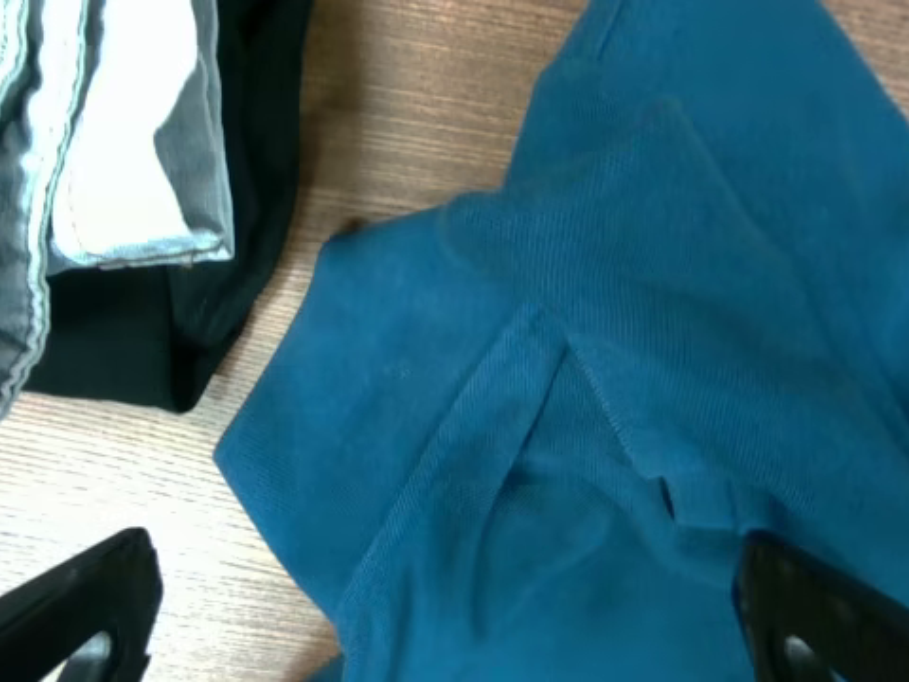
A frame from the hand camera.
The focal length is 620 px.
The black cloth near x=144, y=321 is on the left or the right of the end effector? My answer: left.
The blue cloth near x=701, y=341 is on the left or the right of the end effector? My answer: right.
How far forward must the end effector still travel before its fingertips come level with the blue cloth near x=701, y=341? I'd say 94 millimetres.
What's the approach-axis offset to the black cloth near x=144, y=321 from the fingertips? About 88 millimetres.
